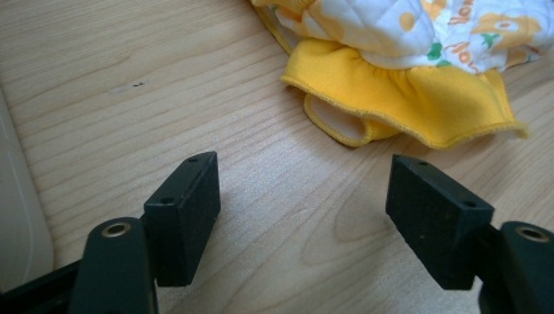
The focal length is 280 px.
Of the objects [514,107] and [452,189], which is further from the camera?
[514,107]

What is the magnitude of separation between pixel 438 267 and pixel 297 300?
45 mm

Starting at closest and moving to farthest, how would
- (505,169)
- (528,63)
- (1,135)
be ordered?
(1,135), (505,169), (528,63)

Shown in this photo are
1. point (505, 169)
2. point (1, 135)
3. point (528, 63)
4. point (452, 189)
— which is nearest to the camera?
point (452, 189)

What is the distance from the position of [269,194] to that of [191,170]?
39 mm

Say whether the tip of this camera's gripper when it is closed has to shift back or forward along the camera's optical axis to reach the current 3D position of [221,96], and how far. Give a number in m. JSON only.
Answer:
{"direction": "forward", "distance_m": 0.020}

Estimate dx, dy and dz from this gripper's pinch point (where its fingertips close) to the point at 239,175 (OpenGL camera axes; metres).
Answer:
(-0.025, 0.000, 0.000)

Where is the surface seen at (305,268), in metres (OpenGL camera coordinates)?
(0.010, -0.039, -0.098)

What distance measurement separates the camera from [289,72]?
0.406 ft

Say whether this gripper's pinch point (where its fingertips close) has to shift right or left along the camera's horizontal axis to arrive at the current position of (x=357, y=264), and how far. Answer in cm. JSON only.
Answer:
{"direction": "right", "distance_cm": 1.9}

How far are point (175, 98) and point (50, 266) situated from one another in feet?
0.258

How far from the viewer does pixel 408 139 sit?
12.7 cm

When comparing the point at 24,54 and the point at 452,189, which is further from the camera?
the point at 24,54

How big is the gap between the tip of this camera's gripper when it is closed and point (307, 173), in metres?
0.004

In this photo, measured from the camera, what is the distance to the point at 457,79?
0.334ft

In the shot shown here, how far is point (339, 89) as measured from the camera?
4.51 inches

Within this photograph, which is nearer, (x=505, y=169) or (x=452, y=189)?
(x=452, y=189)

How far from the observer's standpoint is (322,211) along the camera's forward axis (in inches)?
4.28

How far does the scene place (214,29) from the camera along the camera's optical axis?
158 mm

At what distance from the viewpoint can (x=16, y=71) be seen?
0.439ft

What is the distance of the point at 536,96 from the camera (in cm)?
14.6

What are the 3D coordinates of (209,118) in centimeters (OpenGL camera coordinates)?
(-3.0, 1.7, -12.7)

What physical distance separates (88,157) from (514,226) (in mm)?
139

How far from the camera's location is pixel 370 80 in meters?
0.121

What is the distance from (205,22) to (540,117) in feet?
0.594

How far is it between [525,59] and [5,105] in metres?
0.256

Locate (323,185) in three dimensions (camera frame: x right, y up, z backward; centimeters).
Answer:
(1.9, -1.1, -11.4)
